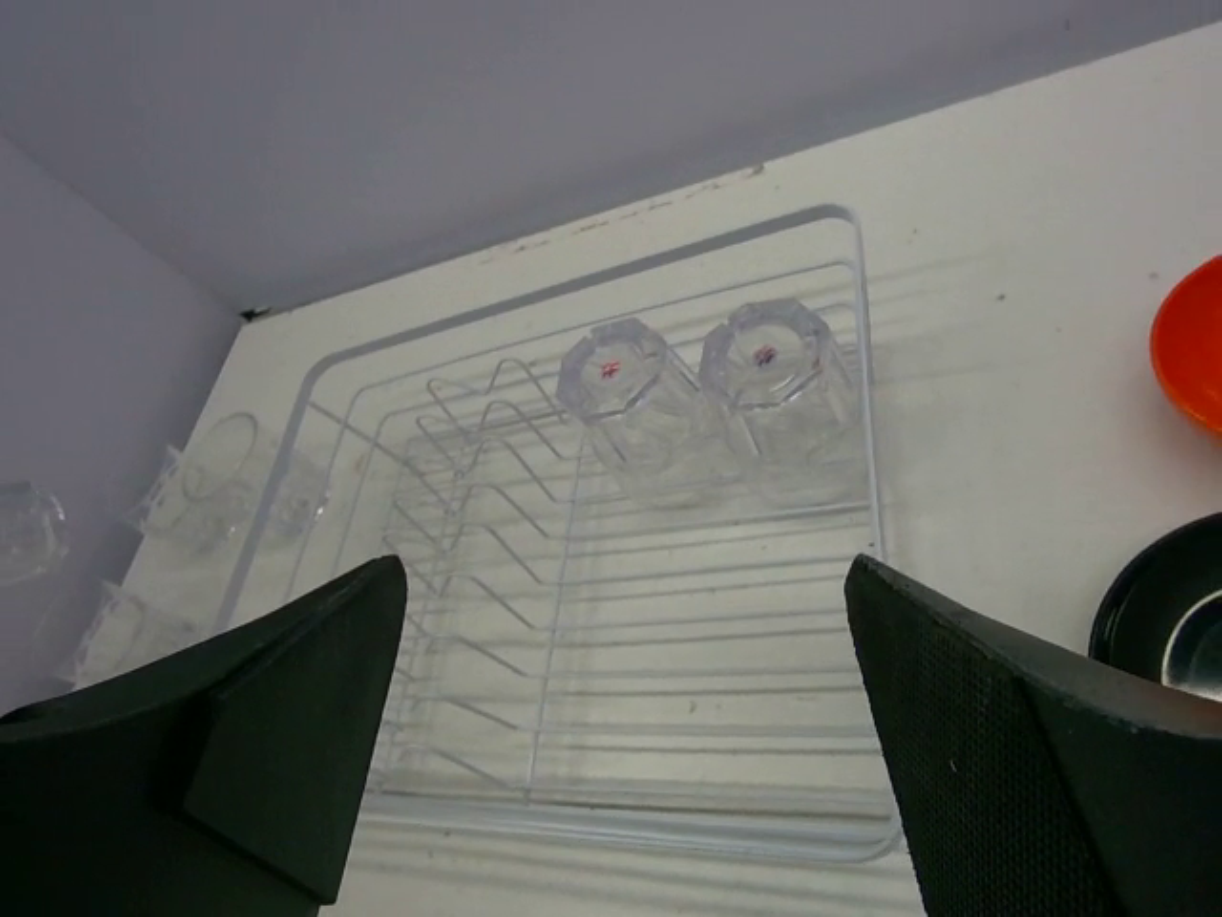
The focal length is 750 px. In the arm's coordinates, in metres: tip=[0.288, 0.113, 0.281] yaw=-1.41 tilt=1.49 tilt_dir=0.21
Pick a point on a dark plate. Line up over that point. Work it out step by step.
Dark plate: at (1169, 581)
Going straight down, the gripper lands at: (896, 796)
Offset right in the image ~ 0.131 m
Offset up in the image ~ 0.069 m
Image right, in the arm's axes = (cos(yaw), sin(yaw)) = (cos(-1.41), sin(-1.41)) = (0.160, -0.987)
Image up, in the arm's axes = (-sin(yaw), cos(yaw)) = (0.987, 0.160)
Move = offset right * image right + offset up * image up = 0.131 * (0.160, -0.987) + 0.069 * (0.987, 0.160) = (0.089, -0.118) m
Target = tip + move = (0.288, 0.113) + (0.089, -0.118) = (0.377, -0.005) m
Distance to move = sqrt(0.089**2 + (-0.118)**2) = 0.148 m
Lined up before the move (within 0.02 m)? 0.148 >= 0.02, so no
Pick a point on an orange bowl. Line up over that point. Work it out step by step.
Orange bowl: at (1186, 335)
Going straight down, the gripper lands at: (896, 796)
Offset right in the image ~ 0.174 m
Offset up in the image ~ 0.172 m
Image right, in the arm's axes = (cos(yaw), sin(yaw)) = (cos(-1.41), sin(-1.41)) = (0.160, -0.987)
Image up, in the arm's axes = (-sin(yaw), cos(yaw)) = (0.987, 0.160)
Move = offset right * image right + offset up * image up = 0.174 * (0.160, -0.987) + 0.172 * (0.987, 0.160) = (0.198, -0.144) m
Target = tip + move = (0.288, 0.113) + (0.198, -0.144) = (0.486, -0.031) m
Distance to move = sqrt(0.198**2 + (-0.144)**2) = 0.245 m
Lined up before the move (within 0.02 m)? 0.245 >= 0.02, so no
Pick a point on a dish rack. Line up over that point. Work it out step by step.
Dish rack: at (625, 673)
Going straight down, the gripper lands at: (896, 796)
Offset right in the image ~ -0.138 m
Offset up in the image ~ 0.080 m
Image right, in the arm's axes = (cos(yaw), sin(yaw)) = (cos(-1.41), sin(-1.41)) = (0.160, -0.987)
Image up, in the arm's axes = (-sin(yaw), cos(yaw)) = (0.987, 0.160)
Move = offset right * image right + offset up * image up = -0.138 * (0.160, -0.987) + 0.080 * (0.987, 0.160) = (0.057, 0.149) m
Target = tip + move = (0.288, 0.113) + (0.057, 0.149) = (0.345, 0.262) m
Distance to move = sqrt(0.057**2 + 0.149**2) = 0.160 m
Lined up before the move (within 0.02 m)? 0.160 >= 0.02, so no
